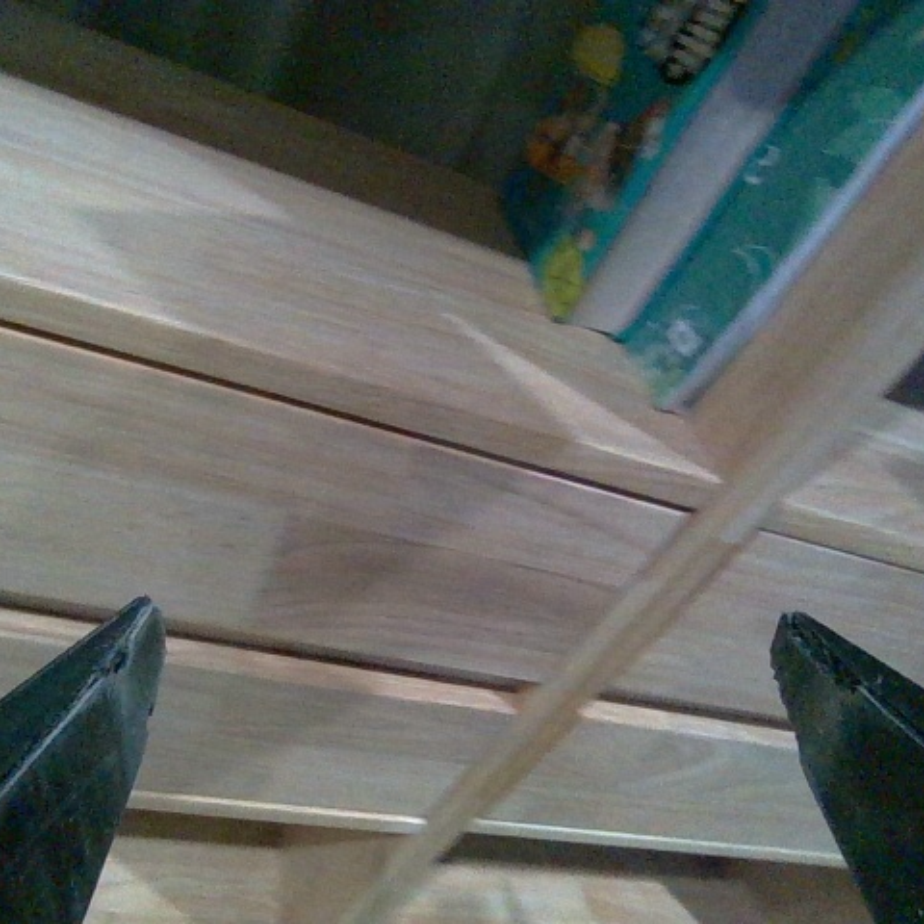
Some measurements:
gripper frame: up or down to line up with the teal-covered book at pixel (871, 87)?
Up.
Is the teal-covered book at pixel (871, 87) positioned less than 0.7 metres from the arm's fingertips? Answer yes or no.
Yes.
